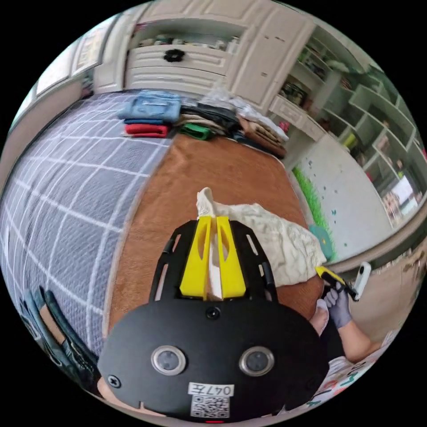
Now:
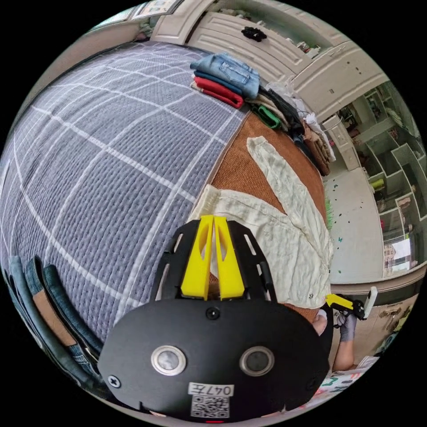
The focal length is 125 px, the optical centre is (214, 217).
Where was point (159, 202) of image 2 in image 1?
[99, 239]
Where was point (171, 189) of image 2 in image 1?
[105, 228]
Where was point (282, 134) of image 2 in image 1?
[218, 139]
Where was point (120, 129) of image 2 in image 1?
[74, 194]
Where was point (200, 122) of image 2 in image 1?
[128, 166]
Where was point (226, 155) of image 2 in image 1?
[148, 186]
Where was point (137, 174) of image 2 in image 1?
[85, 224]
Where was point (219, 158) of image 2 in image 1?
[140, 191]
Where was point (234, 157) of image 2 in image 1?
[157, 184]
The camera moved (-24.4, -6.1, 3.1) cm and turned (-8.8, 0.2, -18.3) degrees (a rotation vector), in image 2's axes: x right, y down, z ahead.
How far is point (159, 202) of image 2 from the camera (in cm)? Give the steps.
Match in image 1: (99, 239)
Lens distortion: too large to triangulate
Estimated depth ≈ 25.9 cm
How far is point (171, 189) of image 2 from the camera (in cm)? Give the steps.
Match in image 1: (105, 228)
Lens distortion: too large to triangulate
Estimated depth ≈ 27.7 cm
